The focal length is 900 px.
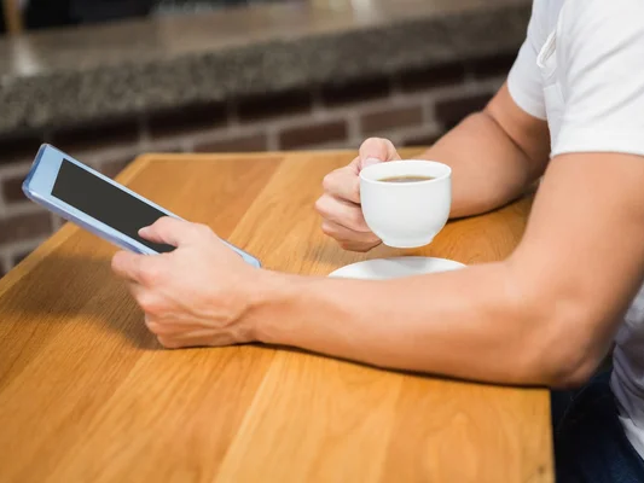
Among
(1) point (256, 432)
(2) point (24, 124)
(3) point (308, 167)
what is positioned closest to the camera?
(1) point (256, 432)

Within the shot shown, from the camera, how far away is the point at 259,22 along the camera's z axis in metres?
2.18

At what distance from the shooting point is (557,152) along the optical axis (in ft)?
2.35

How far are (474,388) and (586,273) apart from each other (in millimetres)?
125

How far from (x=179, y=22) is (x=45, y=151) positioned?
1.61 meters

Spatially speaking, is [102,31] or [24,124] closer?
[24,124]

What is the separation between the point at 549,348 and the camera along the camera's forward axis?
2.28ft

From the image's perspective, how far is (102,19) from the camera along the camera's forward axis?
2888 mm

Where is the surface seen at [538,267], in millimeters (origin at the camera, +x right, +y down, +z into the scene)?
(166, 20, 687)

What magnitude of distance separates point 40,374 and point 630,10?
1.84 ft

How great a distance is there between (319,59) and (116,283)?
1.07m

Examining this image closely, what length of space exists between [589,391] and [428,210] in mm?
358

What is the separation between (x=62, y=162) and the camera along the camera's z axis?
83 centimetres

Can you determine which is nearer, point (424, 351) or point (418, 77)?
point (424, 351)

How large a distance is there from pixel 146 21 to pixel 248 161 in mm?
1275

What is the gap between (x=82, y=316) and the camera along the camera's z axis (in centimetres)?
86

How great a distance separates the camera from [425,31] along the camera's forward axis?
199 cm

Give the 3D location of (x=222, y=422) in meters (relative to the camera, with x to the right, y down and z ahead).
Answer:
(-0.07, 0.14, 0.68)

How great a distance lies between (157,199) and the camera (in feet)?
3.85

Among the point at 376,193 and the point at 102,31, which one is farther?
the point at 102,31

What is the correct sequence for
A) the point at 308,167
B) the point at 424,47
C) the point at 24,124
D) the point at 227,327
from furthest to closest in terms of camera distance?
the point at 424,47 → the point at 24,124 → the point at 308,167 → the point at 227,327

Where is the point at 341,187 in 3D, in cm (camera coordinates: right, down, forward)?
(2, -6, 93)

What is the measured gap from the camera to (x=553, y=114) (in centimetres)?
90
